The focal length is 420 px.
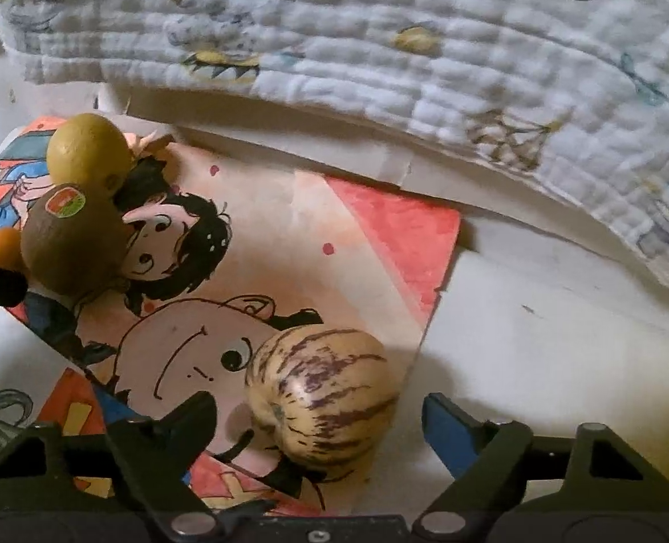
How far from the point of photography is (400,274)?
0.212 metres

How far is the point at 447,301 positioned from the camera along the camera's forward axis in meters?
0.205

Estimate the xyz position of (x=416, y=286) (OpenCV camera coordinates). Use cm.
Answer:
(4.0, 0.7, 20.7)

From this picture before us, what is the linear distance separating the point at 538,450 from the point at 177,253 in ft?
0.649

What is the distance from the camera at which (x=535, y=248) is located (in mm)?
207

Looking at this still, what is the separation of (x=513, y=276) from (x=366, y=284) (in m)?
0.079

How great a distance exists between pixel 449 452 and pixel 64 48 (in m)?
0.231

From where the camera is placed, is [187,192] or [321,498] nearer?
[321,498]

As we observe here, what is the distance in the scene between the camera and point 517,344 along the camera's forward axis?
0.621ft

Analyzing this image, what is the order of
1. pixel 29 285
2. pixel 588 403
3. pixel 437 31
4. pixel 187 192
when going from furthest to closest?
pixel 187 192 → pixel 29 285 → pixel 588 403 → pixel 437 31

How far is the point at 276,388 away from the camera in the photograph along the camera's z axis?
0.130 meters

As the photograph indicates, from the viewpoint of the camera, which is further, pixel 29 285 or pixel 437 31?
pixel 29 285

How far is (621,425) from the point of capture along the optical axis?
16.0 cm

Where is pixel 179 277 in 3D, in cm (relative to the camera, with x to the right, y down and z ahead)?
(-8.0, 0.2, 21.1)

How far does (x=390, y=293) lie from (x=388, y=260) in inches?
0.75

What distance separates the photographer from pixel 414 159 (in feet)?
0.625

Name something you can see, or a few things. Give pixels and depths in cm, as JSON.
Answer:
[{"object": "patterned white quilt", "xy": [371, 20], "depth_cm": 13.9}]

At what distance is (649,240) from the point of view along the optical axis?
0.464ft
